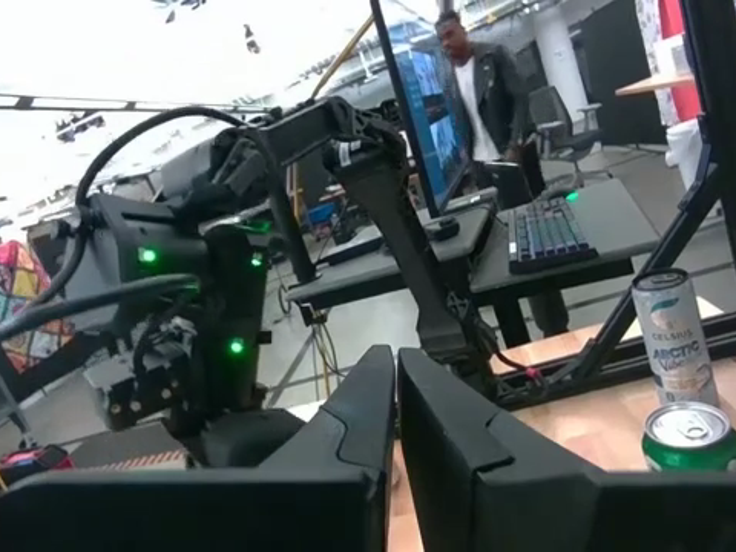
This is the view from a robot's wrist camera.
What is the Euclidean distance between pixel (427, 261) and pixel (440, 411) in mm? Roughly is fine. Answer in a sentence.
The direct distance between pixel (427, 261) and pixel (440, 411) works out to 546 mm.
What's the range from the camera to pixel (203, 95) in mm? Roughly is fine. Answer in a sentence.
In camera coordinates, pixel (203, 95) has a depth of 4593 mm.
Next, the distance between pixel (417, 232) and pixel (637, 368). (Unit: mm) Roughly is fine. Answer in a sentence.
Between pixel (417, 232) and pixel (637, 368), the distance is 336 mm.
Checking: how far is pixel (477, 227) from my camera right now in mm? Roughly is fine. Answer in a sentence.
The estimated depth of pixel (477, 227) from the camera is 1136 mm.
What's the z-distance of pixel (385, 177) from the camera in mm? Roughly is fine. Answer in a sentence.
Pixel (385, 177) appears at a camera distance of 555 mm.
How far back from the lens is pixel (440, 411) in mm? Roughly is fine. Answer in a sentence.
The z-distance from the camera to pixel (440, 411) is 74 mm.
